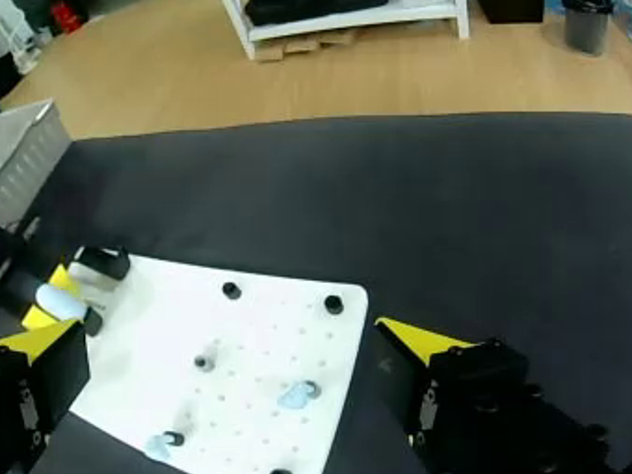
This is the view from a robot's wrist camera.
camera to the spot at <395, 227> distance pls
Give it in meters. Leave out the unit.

0.307

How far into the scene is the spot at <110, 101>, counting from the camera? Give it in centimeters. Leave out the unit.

208.4

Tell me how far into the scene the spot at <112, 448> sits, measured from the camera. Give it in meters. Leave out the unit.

0.246

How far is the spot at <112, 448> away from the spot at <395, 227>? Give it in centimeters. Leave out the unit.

28.2

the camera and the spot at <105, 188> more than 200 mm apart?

Yep.

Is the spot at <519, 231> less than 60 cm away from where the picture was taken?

Yep.

